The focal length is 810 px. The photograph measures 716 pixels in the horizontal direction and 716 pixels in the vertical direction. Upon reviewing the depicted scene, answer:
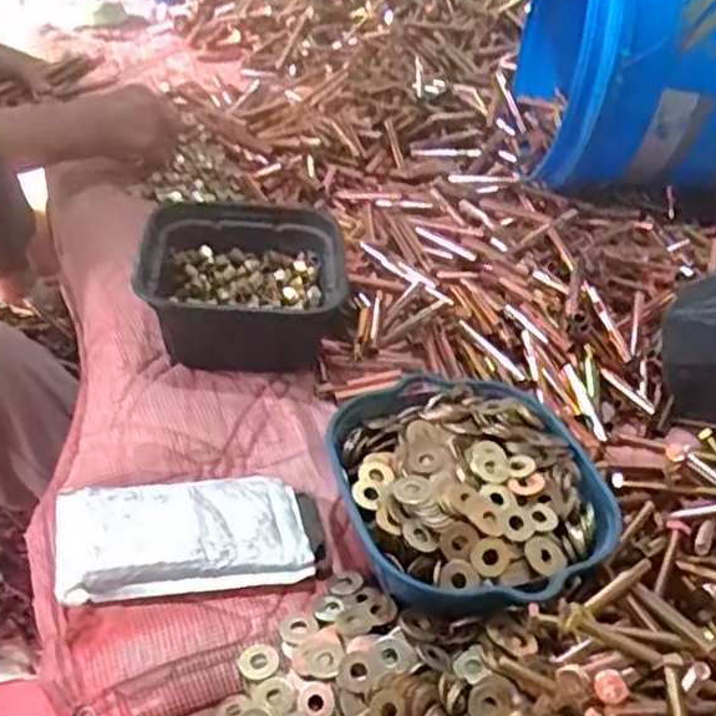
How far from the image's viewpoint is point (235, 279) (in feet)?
2.49

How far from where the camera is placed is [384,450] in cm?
58.1

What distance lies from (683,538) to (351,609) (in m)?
0.25

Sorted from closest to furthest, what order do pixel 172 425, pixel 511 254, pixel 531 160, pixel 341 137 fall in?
pixel 172 425
pixel 511 254
pixel 531 160
pixel 341 137

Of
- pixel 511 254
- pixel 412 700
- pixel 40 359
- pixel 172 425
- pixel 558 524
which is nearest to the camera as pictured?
pixel 412 700

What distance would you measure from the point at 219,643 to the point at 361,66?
940mm

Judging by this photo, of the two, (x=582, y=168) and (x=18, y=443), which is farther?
(x=582, y=168)

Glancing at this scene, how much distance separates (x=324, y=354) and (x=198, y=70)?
0.82 m

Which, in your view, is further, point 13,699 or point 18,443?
point 13,699

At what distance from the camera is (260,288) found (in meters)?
0.75

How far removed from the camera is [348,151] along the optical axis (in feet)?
3.48

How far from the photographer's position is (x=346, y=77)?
1.25 meters

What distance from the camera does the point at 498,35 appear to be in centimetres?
120.2

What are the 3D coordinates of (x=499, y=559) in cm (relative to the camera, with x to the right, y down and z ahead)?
(9.1, 12.9, 50.8)

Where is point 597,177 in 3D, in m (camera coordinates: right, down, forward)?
(0.268, -0.200, 0.937)

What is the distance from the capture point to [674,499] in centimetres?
63.7

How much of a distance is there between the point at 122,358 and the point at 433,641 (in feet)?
1.21

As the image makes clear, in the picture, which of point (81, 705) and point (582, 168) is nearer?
point (81, 705)

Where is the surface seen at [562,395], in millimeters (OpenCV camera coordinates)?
(190, 36, 758)

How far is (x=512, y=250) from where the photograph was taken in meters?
0.87

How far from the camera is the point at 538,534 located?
0.53m

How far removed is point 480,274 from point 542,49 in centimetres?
33.3

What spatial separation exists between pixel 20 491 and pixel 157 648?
1.362 ft
